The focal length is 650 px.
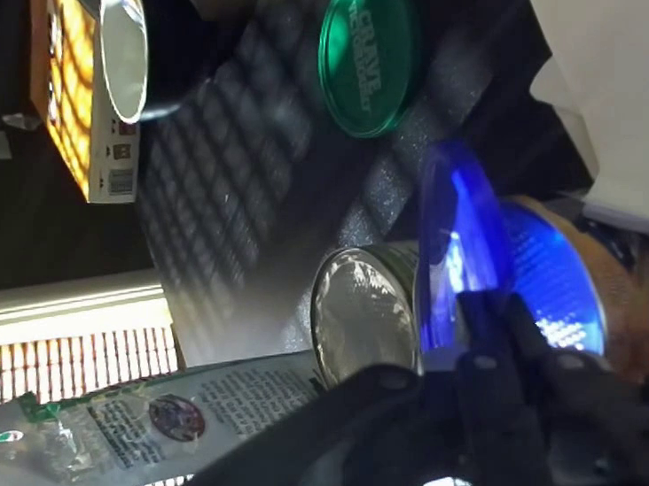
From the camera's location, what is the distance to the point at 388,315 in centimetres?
27.5

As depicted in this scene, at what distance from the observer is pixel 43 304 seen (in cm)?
122.2

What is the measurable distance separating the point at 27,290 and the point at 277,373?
1.021 metres

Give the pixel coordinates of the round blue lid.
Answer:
[458, 236]

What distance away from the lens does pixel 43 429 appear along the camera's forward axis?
11.54 inches

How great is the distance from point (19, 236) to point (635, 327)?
4.263ft

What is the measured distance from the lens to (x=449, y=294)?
184 millimetres

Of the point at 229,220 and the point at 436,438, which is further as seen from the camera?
the point at 229,220

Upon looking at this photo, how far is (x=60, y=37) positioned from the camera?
0.743 m

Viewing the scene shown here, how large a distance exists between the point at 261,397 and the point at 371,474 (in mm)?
211

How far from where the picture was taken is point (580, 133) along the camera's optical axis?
0.243 meters

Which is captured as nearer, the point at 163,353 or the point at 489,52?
the point at 489,52

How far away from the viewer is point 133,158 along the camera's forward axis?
0.730 m

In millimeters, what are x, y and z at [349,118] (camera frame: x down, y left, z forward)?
(-73, -15, 381)

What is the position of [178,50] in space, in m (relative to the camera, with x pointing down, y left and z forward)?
(-0.143, 0.107, 0.498)

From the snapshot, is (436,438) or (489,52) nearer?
(436,438)

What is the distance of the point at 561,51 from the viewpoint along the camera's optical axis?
0.239 metres

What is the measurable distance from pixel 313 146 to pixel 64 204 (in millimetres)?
1057
